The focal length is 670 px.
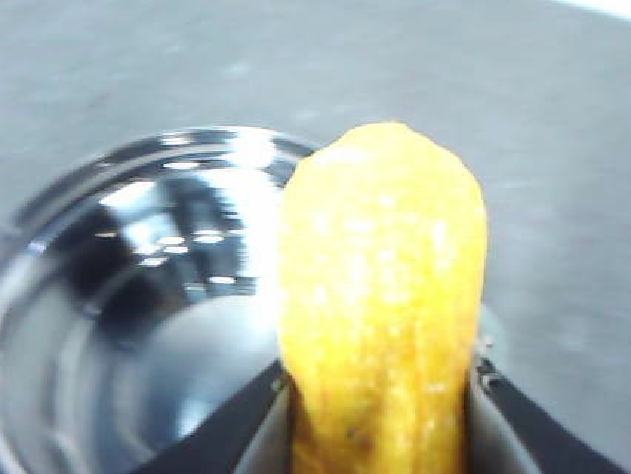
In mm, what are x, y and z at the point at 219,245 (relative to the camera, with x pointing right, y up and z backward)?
(-62, -5, -443)

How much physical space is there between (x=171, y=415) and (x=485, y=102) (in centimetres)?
37.1

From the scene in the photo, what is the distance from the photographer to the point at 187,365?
0.440 meters

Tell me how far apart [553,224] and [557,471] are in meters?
0.463

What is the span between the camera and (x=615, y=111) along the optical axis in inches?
22.55

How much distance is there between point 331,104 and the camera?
59.5 centimetres

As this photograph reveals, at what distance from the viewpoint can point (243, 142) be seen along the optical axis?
398 mm

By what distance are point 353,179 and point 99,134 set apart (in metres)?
0.518

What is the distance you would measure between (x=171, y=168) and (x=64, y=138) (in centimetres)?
22.1

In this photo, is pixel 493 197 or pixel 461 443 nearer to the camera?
pixel 461 443

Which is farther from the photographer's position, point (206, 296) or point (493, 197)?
point (493, 197)

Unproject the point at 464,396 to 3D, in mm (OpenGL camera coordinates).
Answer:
(26, -28, -114)

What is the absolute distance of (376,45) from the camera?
0.630m

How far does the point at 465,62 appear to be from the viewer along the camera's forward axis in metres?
0.613

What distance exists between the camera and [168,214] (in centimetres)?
42.2

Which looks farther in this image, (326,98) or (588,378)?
(326,98)

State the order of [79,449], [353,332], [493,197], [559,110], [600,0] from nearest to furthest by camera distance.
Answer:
[353,332], [79,449], [493,197], [559,110], [600,0]

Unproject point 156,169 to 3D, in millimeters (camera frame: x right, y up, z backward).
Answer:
(-93, 40, -406)

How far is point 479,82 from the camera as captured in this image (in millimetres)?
600

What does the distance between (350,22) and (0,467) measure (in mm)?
486

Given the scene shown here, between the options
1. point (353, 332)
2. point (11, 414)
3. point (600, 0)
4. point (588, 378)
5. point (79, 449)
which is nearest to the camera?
point (353, 332)

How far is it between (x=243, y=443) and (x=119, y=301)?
0.355 metres

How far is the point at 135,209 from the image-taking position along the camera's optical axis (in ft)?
1.352
